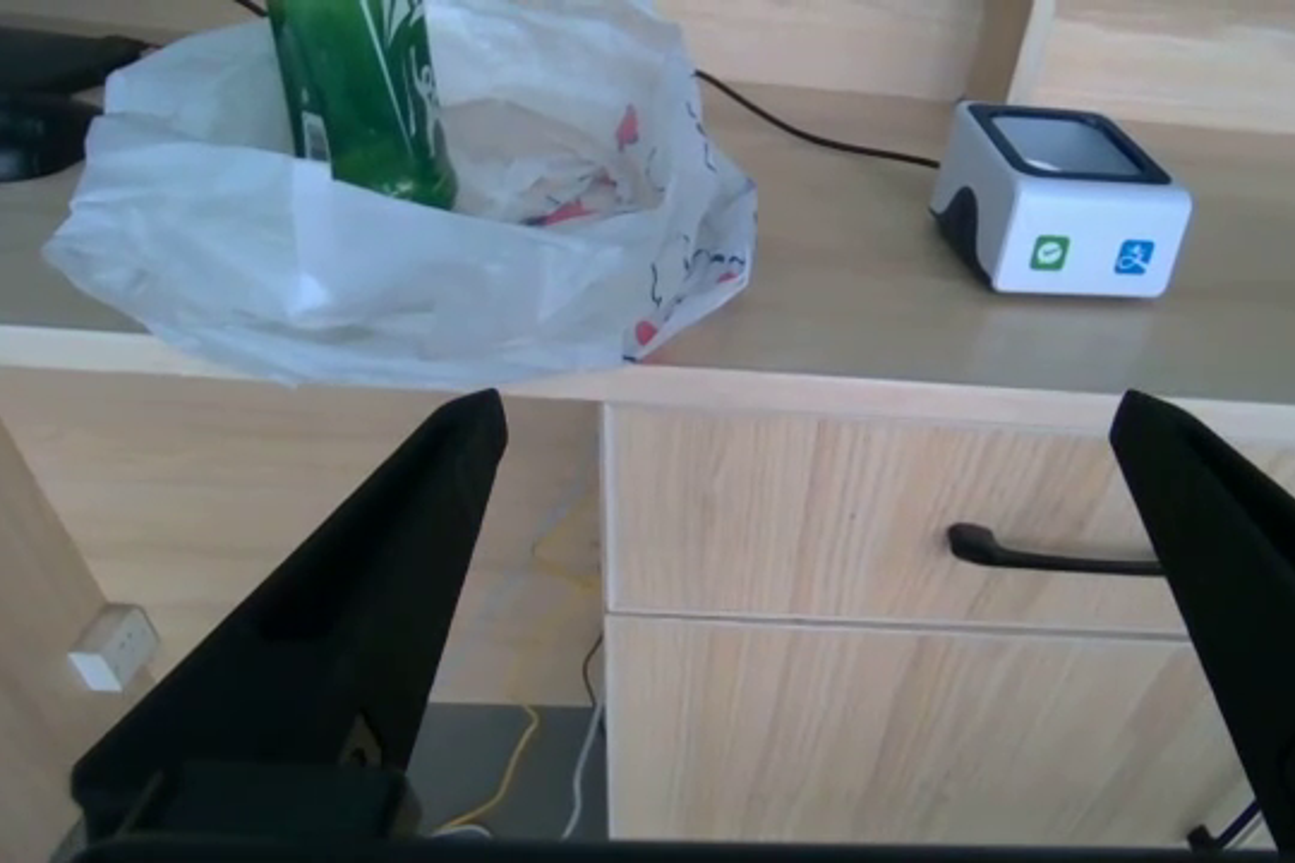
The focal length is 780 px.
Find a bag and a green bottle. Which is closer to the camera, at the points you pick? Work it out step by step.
Bag: pixel (308, 279), depth ~ 19.0 cm
Green bottle: pixel (356, 58), depth ~ 30.7 cm
Comparison: 19.0 < 30.7
Closer to the camera: bag
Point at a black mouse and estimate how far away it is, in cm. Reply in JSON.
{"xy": [41, 123], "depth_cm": 40.2}
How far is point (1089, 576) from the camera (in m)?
0.391
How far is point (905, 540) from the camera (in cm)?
37.2
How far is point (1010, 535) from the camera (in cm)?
37.1
